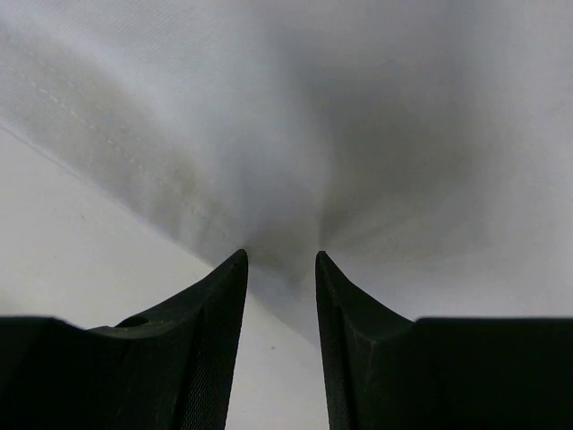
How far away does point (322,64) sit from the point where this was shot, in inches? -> Somewhere near 4.4 in.
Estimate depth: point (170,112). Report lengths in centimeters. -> Roughly 12.4 cm.
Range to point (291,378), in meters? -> About 0.246 m from the camera.
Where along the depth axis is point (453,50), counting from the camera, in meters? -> Around 0.107 m.
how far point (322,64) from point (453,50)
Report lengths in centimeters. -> About 4.0 cm.
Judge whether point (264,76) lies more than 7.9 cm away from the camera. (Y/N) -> Y.
